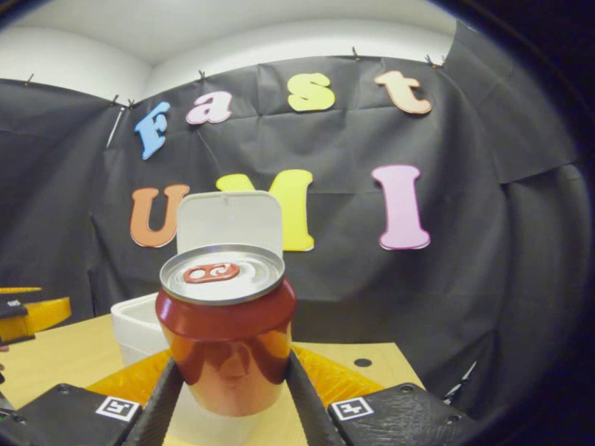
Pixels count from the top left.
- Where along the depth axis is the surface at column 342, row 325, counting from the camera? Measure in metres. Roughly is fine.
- 0.70 metres.
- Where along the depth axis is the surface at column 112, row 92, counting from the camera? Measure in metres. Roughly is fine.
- 1.00 metres.
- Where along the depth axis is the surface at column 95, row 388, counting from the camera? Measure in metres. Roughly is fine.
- 0.04 metres.
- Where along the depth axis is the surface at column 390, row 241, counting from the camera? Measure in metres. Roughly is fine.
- 0.68 metres.
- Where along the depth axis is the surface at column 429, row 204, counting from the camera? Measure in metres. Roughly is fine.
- 0.67 metres.
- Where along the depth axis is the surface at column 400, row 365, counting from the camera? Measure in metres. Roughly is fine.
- 0.52 metres.
